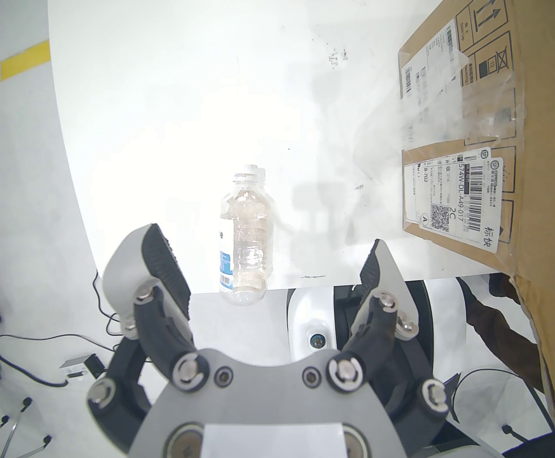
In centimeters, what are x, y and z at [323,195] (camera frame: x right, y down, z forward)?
(7.6, -5.1, 29.2)

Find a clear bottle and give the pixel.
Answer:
(245, 234)

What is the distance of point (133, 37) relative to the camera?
0.27 metres

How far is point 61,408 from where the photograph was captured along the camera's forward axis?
1258mm

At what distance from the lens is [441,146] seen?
20.1 centimetres

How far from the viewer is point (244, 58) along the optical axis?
0.864 ft

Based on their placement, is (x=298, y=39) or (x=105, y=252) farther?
(x=105, y=252)

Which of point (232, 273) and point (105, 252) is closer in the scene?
point (232, 273)

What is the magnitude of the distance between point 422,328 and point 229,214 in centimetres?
72.9

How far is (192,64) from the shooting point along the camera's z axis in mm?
270

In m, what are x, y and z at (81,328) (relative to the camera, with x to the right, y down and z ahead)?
(-1.093, 0.563, 1.129)

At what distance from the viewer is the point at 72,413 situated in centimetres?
125.7

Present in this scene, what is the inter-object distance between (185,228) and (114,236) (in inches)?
5.10

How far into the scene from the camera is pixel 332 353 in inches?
2.43

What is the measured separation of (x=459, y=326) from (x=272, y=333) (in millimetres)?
771

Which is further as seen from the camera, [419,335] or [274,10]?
[419,335]

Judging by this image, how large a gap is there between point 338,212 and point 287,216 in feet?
0.24

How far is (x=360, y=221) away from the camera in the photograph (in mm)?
296
